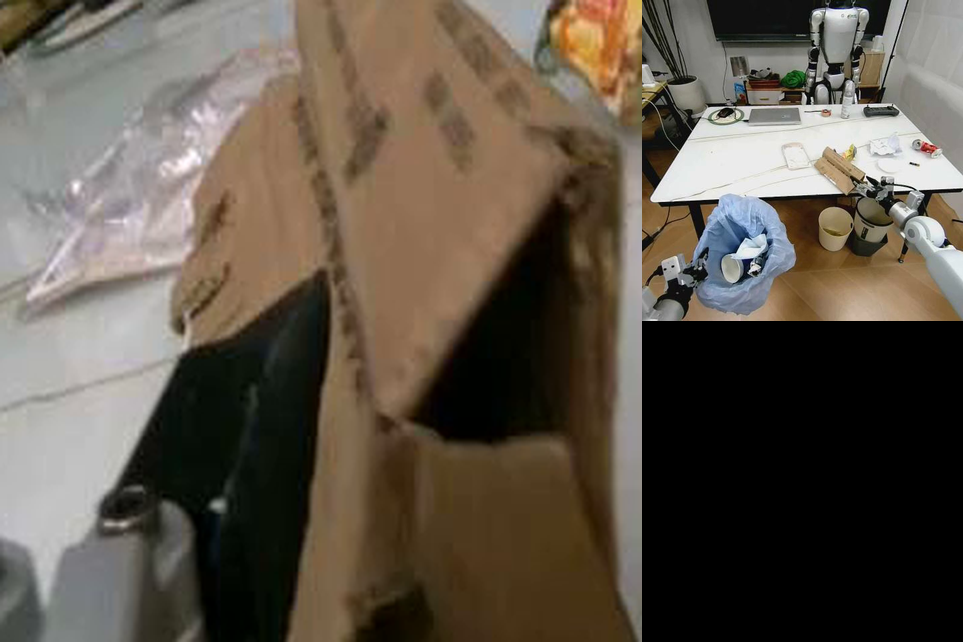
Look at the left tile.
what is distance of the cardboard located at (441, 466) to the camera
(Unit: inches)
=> Approximately 3.7 in
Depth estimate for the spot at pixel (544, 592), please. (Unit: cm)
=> Approximately 9.8 cm
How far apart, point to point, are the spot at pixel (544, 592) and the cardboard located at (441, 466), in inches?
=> Approximately 0.8 in
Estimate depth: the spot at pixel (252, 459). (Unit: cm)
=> Approximately 8.6 cm
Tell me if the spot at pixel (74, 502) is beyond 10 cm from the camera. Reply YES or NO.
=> YES
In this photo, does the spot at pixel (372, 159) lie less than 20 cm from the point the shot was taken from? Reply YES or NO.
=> YES
